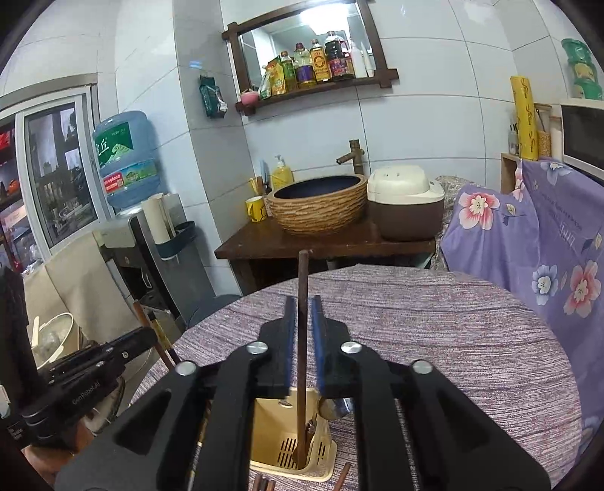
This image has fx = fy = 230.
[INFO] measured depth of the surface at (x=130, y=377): 74 centimeters
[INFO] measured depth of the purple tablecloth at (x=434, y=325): 34 centimeters
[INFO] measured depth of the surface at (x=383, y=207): 60 centimeters
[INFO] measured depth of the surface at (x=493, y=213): 49 centimeters
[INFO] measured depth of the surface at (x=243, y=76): 92 centimeters
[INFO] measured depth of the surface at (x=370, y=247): 66 centimeters
